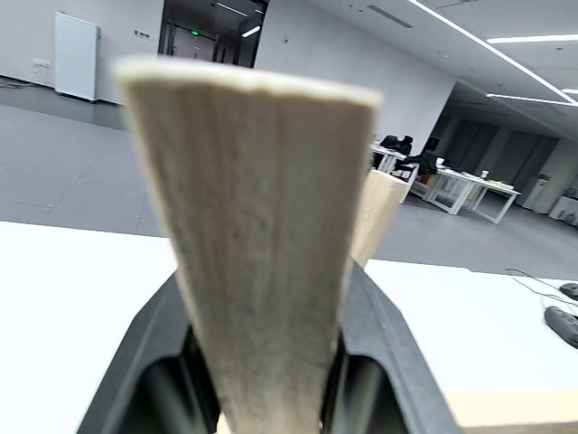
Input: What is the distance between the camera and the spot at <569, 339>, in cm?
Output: 48.2
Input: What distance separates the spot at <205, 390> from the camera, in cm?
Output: 6.2
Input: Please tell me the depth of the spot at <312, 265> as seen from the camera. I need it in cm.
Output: 5.3
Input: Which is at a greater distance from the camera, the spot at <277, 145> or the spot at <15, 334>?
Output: spot at <15, 334>
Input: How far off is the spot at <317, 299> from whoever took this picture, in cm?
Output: 5.5
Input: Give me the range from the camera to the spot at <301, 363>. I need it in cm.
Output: 5.9
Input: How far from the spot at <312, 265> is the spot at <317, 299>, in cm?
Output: 0.8
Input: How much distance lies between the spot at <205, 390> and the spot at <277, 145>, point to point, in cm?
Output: 5.5
